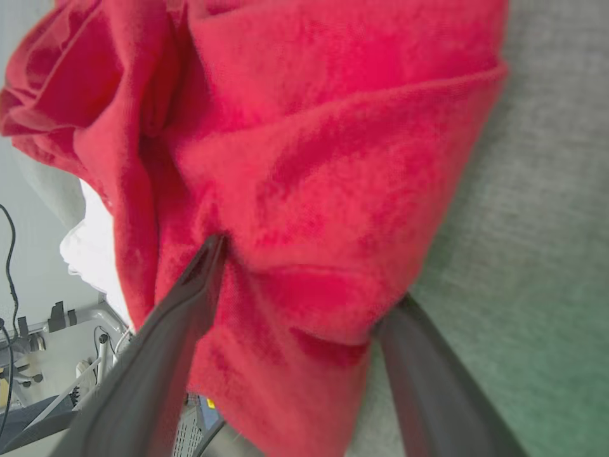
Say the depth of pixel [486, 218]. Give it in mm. about 70 millimetres
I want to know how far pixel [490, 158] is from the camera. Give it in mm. about 67 millimetres
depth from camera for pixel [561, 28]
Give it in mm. about 56 millimetres
